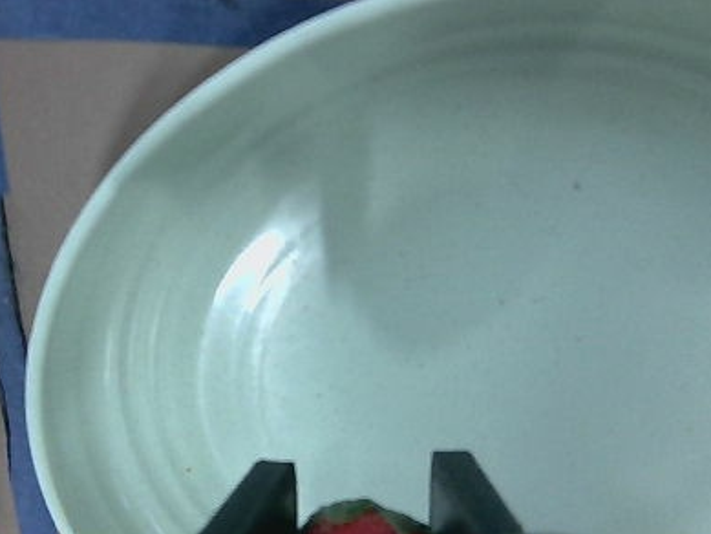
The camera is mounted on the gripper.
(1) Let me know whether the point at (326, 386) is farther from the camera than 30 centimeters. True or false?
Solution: False.
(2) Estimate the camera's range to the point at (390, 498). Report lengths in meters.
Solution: 0.203 meters.
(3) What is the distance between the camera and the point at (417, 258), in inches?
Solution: 6.7 inches.
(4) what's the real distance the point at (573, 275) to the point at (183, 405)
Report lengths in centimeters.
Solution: 8.7 centimeters.
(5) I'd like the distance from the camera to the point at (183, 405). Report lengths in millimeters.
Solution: 186 millimeters.
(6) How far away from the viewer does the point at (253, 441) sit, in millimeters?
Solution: 194 millimeters.
